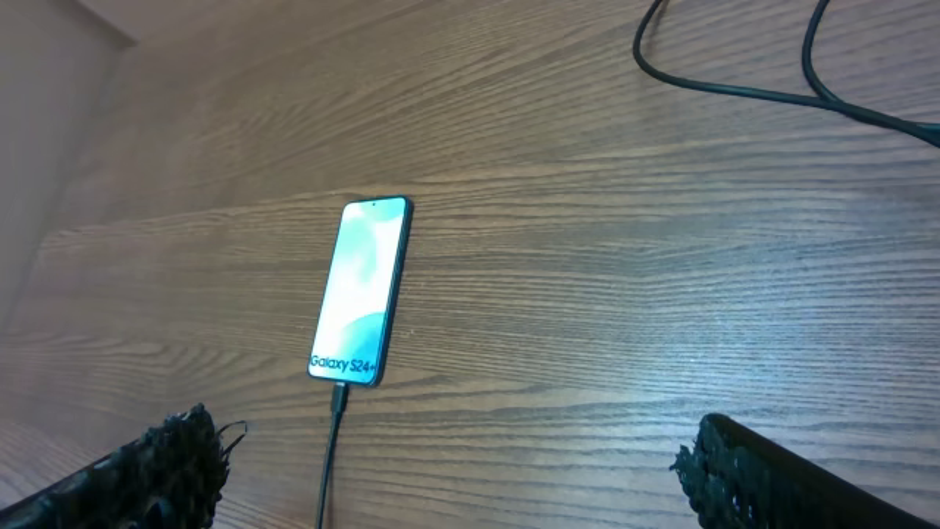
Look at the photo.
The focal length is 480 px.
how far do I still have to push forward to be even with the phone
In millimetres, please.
276 mm
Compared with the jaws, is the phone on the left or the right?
left
